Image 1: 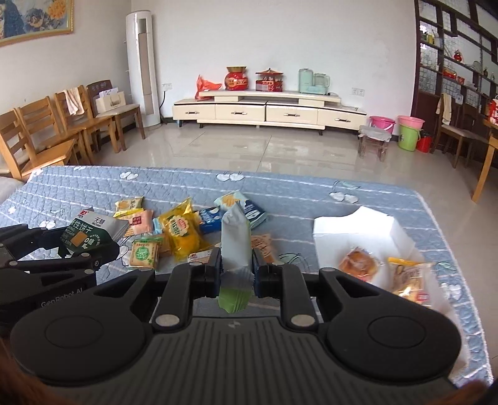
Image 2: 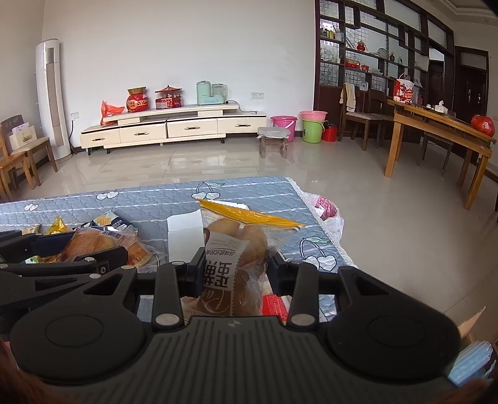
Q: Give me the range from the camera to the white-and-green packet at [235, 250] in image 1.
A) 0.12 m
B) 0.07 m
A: A)
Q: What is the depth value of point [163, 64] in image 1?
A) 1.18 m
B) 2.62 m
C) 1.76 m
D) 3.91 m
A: B)
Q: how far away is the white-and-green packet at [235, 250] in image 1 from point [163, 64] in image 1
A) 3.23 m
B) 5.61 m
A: A)
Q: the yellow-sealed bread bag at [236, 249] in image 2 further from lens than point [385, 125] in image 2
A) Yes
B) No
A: B)
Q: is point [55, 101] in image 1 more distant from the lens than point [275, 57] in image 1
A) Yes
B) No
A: B)
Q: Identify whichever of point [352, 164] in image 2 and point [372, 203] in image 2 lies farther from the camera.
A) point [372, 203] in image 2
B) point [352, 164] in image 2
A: B)
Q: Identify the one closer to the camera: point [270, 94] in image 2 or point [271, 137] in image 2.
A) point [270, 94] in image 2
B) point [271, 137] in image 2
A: B)
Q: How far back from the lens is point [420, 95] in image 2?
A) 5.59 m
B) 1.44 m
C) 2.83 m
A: C)
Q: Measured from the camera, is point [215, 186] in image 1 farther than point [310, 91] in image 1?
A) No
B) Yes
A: A)
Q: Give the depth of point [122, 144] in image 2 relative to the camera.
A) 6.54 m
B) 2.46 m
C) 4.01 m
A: B)
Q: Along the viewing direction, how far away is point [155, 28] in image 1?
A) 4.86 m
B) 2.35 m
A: B)
